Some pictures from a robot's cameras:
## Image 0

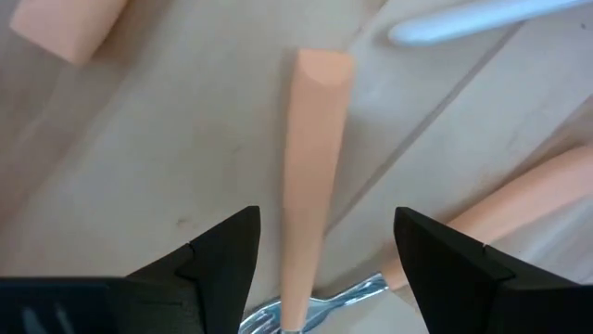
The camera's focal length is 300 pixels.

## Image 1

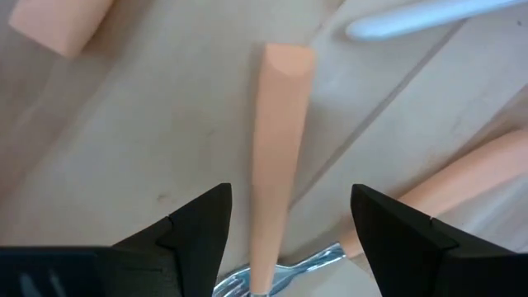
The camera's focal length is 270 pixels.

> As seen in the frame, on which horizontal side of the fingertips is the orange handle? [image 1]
right
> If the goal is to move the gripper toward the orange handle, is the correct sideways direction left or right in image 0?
right
